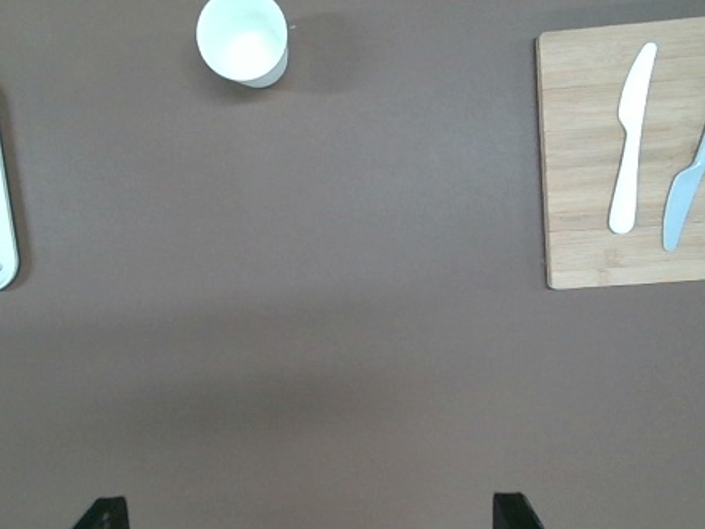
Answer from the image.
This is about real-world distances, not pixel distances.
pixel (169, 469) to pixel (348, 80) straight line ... 44 centimeters
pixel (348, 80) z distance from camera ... 60 centimeters
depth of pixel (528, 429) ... 61 centimeters
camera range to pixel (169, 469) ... 64 centimeters
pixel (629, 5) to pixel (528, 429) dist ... 42 centimeters
